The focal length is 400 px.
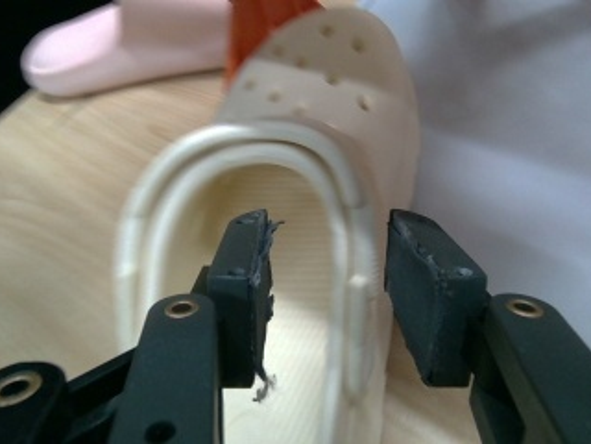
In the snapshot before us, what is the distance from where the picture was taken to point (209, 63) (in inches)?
12.46

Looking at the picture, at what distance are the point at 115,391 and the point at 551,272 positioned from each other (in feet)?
0.60

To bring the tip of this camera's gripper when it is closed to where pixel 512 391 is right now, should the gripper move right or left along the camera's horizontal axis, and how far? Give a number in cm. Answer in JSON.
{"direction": "right", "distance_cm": 2.3}

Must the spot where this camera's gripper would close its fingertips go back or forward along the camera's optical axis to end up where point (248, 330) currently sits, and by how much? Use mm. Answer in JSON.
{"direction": "back", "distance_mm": 38}

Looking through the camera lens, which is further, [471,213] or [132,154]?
[132,154]

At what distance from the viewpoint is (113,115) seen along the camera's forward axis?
33.0 centimetres

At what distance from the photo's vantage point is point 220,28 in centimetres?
29.5

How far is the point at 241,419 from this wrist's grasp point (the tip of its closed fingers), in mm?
116

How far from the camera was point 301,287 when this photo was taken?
20.9cm

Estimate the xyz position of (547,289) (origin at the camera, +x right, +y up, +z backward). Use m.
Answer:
(0.111, -0.030, -0.175)

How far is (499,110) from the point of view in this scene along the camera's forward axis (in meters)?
0.23

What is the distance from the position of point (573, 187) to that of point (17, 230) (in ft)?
1.14

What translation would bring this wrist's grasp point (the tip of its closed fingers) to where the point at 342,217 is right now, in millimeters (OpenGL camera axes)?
(5, 8, -6)

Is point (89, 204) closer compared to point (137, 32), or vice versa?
point (89, 204)

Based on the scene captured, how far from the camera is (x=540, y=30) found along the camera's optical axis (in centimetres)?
25.8

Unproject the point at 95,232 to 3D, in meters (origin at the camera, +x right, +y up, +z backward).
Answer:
(-0.133, -0.007, -0.266)

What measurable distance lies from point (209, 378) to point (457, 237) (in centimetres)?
17.0

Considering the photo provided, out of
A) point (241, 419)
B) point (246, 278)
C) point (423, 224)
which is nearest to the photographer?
point (246, 278)

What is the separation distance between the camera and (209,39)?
301 millimetres

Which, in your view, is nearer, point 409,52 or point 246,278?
point 246,278

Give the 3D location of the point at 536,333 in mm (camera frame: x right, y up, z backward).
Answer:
(38, -18, -62)

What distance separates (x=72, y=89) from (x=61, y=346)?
23.0 centimetres

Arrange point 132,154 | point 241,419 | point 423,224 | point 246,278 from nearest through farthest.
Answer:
point 246,278 → point 423,224 → point 241,419 → point 132,154

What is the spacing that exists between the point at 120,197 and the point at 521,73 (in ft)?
0.89

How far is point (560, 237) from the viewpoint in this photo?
0.608ft

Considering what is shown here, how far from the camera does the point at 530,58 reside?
0.25 metres

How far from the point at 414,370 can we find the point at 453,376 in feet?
0.36
